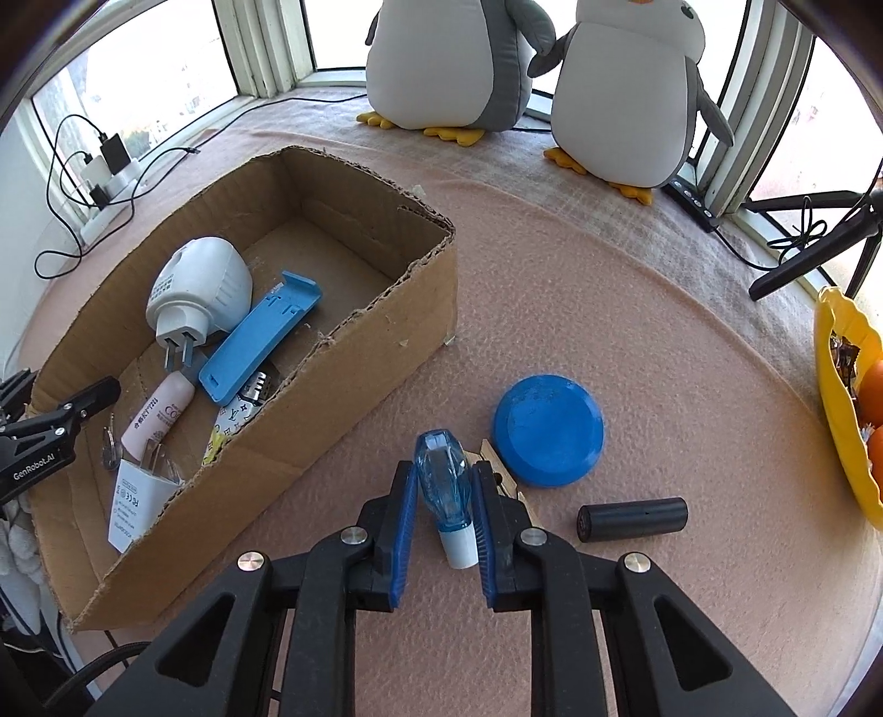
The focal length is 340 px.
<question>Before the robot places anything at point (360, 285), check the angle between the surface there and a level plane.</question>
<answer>Around 1 deg</answer>
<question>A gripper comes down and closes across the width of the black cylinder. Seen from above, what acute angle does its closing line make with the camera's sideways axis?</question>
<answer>Around 84 deg</answer>
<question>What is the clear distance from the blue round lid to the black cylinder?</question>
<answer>Around 12 millimetres</answer>
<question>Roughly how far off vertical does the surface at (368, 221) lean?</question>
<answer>Around 5 deg</answer>
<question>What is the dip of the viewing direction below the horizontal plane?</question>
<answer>Around 62 deg</answer>
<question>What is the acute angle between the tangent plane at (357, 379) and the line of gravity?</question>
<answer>Around 2 deg</answer>
